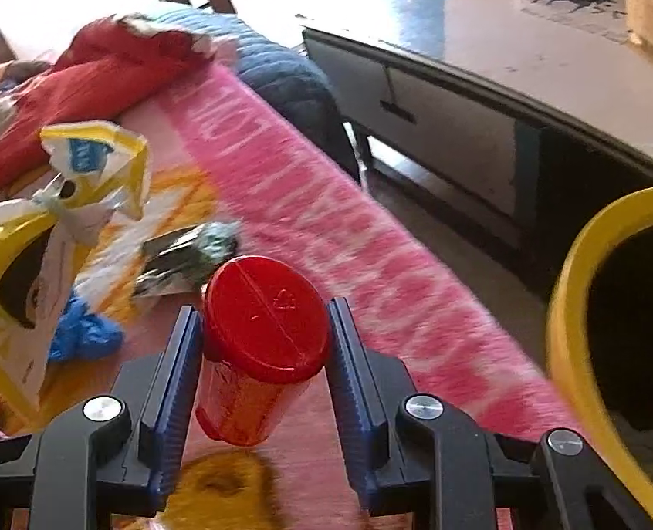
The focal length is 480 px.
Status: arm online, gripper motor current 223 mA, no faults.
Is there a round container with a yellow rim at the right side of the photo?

Yes, there is.

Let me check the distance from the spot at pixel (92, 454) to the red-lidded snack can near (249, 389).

About 44 millimetres.

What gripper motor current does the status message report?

223 mA

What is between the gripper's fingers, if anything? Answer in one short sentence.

A clear container with a red lid is between the fingers.

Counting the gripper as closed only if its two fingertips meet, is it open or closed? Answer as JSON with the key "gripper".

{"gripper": "open"}

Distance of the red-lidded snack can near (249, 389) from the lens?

About 105 millimetres.

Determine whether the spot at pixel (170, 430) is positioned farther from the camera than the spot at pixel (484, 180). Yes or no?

No.

